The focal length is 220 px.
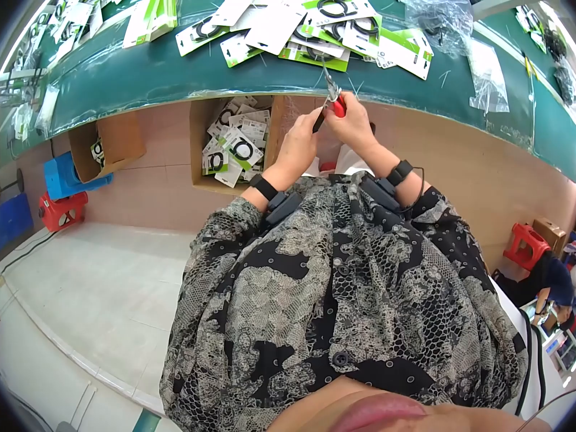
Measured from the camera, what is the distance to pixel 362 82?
0.48 m

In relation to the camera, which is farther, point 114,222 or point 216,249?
point 114,222

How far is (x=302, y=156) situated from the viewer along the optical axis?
0.37m

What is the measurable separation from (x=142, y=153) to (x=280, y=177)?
4.673 ft

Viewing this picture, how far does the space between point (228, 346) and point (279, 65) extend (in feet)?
2.00

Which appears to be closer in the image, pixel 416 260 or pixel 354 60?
pixel 416 260

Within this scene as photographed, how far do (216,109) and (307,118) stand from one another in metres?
0.78

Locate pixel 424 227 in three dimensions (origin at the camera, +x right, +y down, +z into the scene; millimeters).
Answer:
(220, 19, 309)

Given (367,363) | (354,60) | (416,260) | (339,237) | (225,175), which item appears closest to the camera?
(367,363)

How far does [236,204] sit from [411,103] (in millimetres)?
542

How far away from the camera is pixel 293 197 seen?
37.7cm

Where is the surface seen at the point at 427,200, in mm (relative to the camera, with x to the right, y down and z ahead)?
(225, -25, 305)

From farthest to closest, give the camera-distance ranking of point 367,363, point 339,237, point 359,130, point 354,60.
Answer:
point 354,60 > point 359,130 > point 339,237 > point 367,363

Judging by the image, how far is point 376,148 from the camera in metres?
0.34

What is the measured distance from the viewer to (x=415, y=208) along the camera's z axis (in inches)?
12.59

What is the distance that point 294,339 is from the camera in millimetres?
161

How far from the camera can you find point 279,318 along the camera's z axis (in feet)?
0.59

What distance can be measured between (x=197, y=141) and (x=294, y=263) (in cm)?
84.7

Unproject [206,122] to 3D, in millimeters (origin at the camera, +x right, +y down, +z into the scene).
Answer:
(-386, -440, 927)

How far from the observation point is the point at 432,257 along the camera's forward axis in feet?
0.63

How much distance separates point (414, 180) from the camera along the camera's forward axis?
0.32 meters

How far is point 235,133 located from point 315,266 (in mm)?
797
